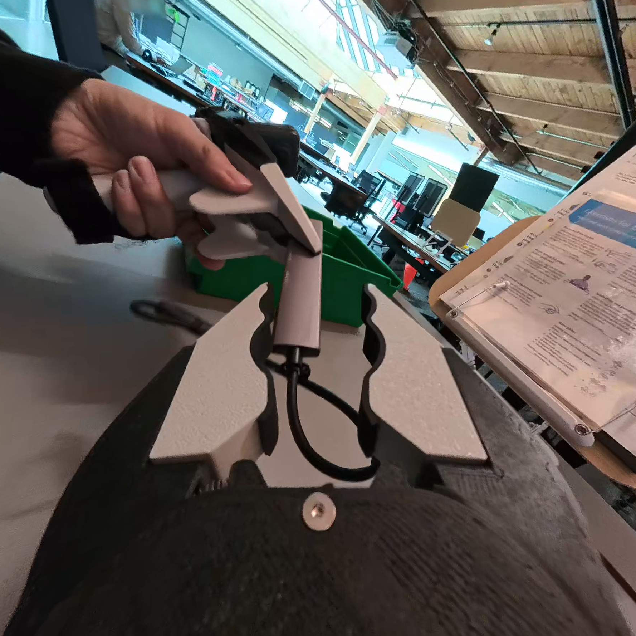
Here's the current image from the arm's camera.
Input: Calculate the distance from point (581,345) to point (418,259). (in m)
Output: About 1.891 m.
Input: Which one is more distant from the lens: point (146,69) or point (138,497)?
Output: Point (146,69).
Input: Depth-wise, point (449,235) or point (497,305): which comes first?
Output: Point (497,305).
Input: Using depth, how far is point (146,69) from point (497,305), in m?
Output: About 3.014 m.
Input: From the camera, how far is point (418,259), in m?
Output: About 2.139 m.
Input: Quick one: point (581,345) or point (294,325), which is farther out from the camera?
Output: Point (581,345).
